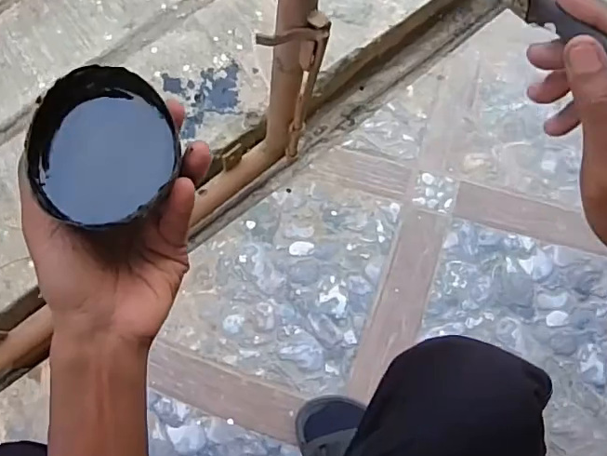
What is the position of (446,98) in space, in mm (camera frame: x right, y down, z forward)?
(247, -217, 945)

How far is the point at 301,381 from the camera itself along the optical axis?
77.7 cm

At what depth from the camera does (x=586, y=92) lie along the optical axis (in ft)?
0.709

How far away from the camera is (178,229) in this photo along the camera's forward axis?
30.6cm

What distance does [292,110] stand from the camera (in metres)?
0.770

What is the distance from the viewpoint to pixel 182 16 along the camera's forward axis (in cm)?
103.4

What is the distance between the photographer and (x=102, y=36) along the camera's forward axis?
3.337 feet

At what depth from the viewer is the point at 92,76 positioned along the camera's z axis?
0.952 ft

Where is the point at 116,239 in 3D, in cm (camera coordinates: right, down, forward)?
(-10.7, 0.9, 31.7)

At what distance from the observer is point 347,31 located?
1008 mm

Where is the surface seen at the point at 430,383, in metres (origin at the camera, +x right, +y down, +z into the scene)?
(0.078, 0.099, 0.343)

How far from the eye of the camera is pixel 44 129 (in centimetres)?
29.1
